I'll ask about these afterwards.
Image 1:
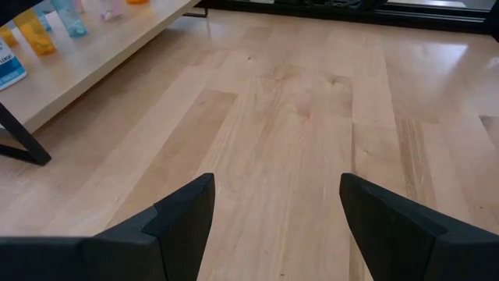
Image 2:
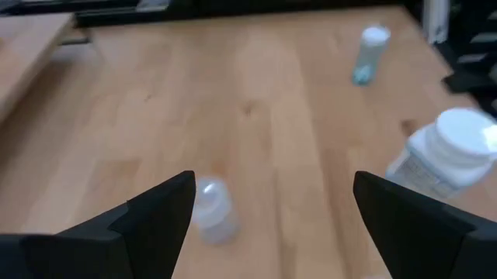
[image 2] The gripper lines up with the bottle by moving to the right.
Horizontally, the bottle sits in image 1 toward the left.
